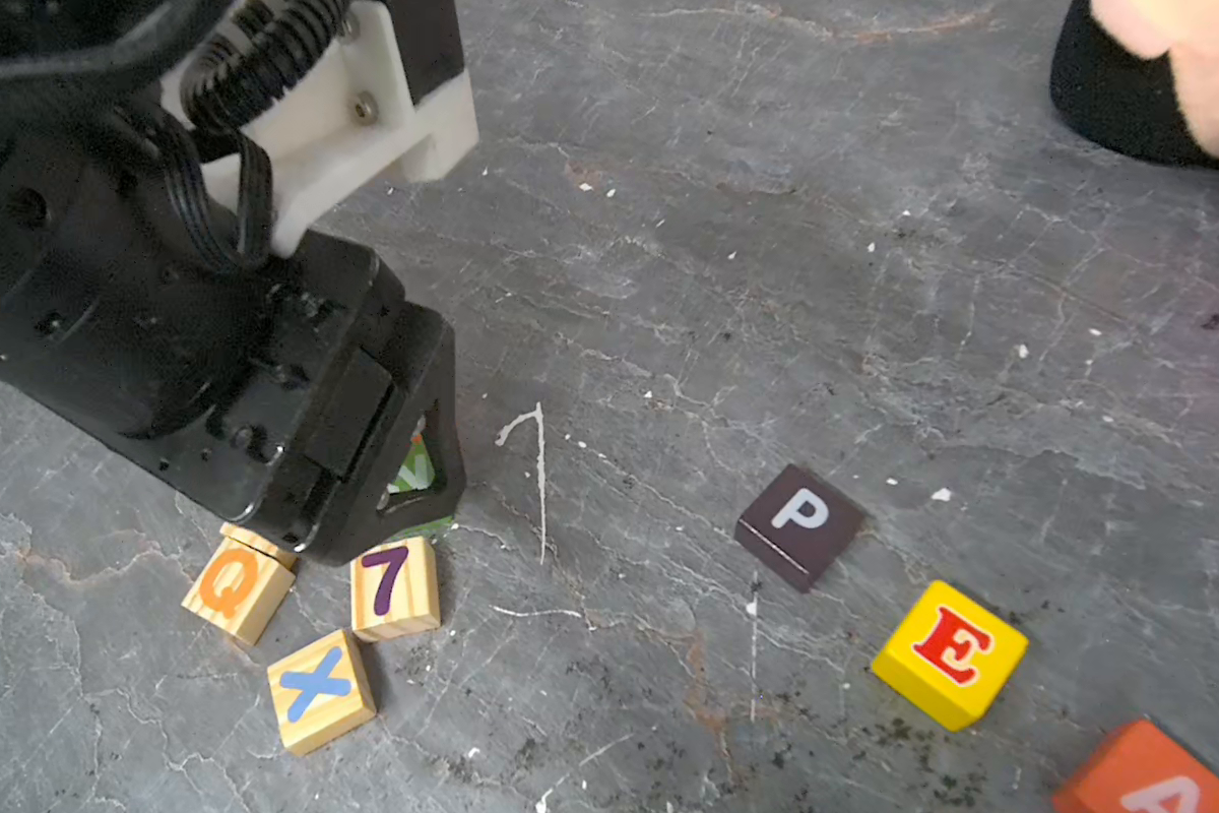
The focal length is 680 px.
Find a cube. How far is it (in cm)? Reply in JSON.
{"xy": [322, 700], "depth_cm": 23.5}
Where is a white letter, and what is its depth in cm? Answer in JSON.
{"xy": [1149, 802], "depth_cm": 18.0}
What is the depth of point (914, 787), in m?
0.204
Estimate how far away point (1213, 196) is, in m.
0.274
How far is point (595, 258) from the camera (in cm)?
32.4
